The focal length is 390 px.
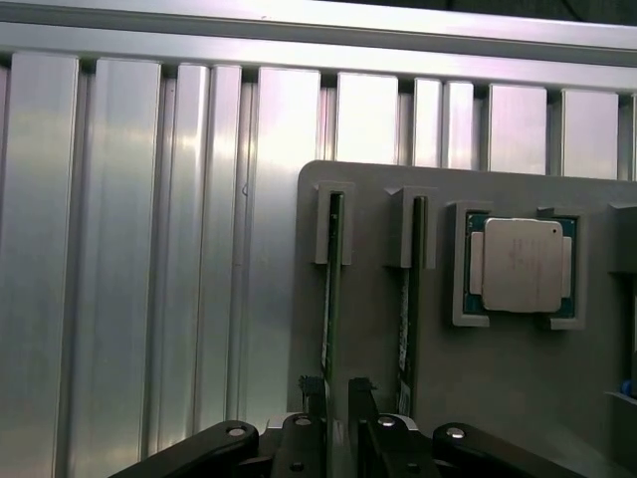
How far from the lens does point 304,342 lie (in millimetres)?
186

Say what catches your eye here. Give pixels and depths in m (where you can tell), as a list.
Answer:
- ram (332, 289)
- table (120, 249): 0.190 m
- holder (518, 398): 0.190 m

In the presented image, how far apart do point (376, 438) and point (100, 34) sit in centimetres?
21.8

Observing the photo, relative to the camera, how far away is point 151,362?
0.192 metres

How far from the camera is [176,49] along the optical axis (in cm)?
19.5

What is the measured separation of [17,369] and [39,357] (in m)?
0.012

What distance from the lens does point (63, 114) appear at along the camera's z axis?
0.190 meters

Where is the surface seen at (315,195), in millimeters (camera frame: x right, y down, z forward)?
(-1, -23, 188)

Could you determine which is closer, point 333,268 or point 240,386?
point 333,268

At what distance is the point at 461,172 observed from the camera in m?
0.194

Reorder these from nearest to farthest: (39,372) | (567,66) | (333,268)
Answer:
(333,268) < (39,372) < (567,66)

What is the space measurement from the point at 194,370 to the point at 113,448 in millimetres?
53

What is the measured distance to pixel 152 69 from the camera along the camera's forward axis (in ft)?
0.637

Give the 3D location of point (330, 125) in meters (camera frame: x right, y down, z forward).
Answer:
(0.007, -0.060, 0.201)

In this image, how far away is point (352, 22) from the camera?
200 millimetres

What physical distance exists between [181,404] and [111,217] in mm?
98

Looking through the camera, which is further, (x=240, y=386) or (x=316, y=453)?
(x=240, y=386)

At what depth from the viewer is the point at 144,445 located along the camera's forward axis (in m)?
0.189
